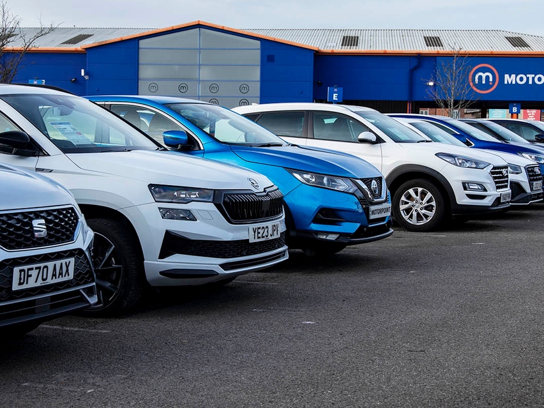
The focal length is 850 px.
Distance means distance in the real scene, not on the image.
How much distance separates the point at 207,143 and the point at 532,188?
22.6ft

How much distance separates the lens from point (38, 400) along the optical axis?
4015mm

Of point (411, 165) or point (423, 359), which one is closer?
point (423, 359)

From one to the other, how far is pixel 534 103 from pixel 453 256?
43.7 meters

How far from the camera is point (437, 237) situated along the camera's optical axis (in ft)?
36.4

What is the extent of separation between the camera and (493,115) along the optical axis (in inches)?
2034

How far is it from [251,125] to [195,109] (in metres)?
0.75

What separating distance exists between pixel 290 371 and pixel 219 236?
1.53m

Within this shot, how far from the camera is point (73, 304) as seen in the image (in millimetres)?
4532

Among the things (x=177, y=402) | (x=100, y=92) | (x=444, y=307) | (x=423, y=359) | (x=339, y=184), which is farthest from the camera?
(x=100, y=92)

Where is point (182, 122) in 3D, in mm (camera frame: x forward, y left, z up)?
(8048, 849, 779)

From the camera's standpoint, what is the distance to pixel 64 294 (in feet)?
14.6

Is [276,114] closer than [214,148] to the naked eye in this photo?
No

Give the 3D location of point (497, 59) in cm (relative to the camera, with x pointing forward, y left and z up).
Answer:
(4840, -1268, 814)

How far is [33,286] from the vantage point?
167 inches

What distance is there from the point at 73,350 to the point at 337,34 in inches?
2021

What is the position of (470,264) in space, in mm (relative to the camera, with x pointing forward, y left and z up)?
(8643, -1996, -611)

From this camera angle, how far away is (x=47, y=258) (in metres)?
4.34

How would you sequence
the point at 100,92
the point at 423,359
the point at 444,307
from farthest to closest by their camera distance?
the point at 100,92 → the point at 444,307 → the point at 423,359

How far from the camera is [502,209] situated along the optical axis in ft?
38.6

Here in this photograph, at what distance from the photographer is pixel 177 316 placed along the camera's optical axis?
604 centimetres

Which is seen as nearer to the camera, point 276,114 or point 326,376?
point 326,376

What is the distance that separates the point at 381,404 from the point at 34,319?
1770mm
